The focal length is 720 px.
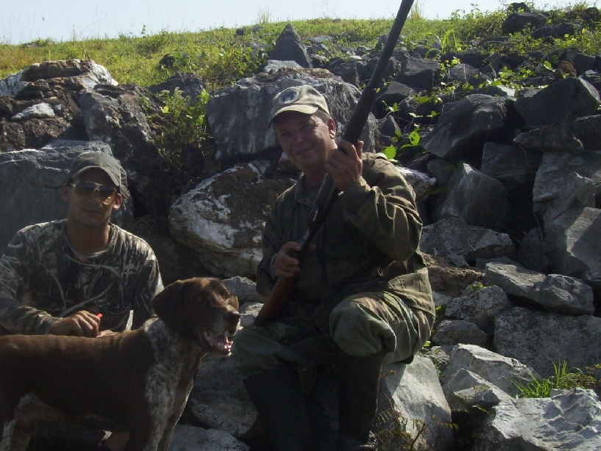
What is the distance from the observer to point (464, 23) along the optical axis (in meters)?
13.2

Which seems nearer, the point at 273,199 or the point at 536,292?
the point at 536,292

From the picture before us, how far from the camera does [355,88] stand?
25.4 ft

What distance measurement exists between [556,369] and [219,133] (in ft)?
12.5

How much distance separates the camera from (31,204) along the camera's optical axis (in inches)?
236

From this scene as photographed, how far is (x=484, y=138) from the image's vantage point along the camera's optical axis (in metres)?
7.53

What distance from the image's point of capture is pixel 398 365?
4.58 m

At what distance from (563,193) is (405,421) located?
3.30 metres

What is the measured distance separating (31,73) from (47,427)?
198 inches

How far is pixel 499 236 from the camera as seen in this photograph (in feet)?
21.8

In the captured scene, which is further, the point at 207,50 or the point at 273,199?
the point at 207,50

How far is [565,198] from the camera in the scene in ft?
21.6

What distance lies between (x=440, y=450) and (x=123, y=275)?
2.30 meters

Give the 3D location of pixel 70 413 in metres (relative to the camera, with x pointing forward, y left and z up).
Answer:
(3.75, 1.21, -0.99)

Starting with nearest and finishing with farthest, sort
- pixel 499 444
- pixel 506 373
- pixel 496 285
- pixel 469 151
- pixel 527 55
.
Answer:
pixel 499 444
pixel 506 373
pixel 496 285
pixel 469 151
pixel 527 55

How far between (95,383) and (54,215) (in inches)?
105

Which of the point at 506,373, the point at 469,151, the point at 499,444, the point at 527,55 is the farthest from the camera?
the point at 527,55

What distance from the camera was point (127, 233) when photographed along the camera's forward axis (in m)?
4.84

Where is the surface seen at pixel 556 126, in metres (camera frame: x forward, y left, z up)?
(7.11, -2.50, 0.97)

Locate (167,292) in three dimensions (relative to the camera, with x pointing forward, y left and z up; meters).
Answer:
(3.82, 0.71, -0.36)

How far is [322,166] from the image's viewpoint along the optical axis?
15.1ft

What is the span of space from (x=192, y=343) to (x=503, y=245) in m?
3.71

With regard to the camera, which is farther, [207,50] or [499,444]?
[207,50]
